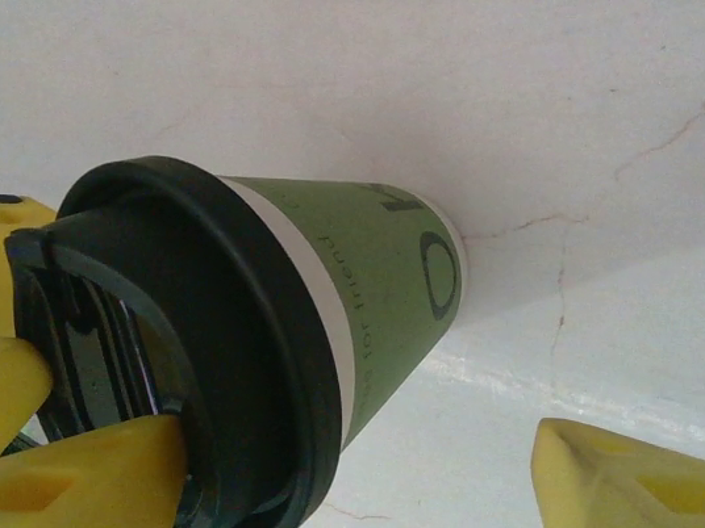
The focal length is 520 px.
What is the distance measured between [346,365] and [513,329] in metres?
0.100

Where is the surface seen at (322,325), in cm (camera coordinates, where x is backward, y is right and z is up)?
(-9.4, -0.5, -1.1)

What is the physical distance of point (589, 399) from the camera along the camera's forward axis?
6.76 inches

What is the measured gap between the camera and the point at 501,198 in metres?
0.175

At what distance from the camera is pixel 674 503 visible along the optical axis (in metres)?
0.073

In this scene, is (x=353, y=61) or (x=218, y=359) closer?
(x=218, y=359)

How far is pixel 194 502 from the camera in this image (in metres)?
0.091

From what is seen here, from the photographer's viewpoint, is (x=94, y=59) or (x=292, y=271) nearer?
(x=292, y=271)

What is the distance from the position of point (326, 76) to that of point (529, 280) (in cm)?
10.9

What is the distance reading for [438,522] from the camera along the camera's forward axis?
21.5 cm

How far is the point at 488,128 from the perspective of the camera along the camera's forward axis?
0.172 metres

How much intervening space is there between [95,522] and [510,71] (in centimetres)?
16.1

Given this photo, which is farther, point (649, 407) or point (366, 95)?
point (366, 95)

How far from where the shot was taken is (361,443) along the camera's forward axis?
9.06 inches

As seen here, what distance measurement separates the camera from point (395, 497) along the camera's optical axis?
0.738 feet

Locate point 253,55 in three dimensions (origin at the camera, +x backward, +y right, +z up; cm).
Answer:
(-22.0, -4.3, 9.0)

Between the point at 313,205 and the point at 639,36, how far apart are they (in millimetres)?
107

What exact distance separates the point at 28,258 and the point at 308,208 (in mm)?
55

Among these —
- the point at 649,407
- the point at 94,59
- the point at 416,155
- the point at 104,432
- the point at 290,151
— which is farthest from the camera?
the point at 94,59

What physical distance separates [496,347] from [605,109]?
87mm

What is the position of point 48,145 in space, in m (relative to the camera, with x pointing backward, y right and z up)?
(-0.323, -0.192, 0.075)

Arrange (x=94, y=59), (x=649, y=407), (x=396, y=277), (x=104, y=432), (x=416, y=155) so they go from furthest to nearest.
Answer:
(x=94, y=59)
(x=416, y=155)
(x=649, y=407)
(x=396, y=277)
(x=104, y=432)

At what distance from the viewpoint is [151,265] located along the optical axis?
0.278 ft
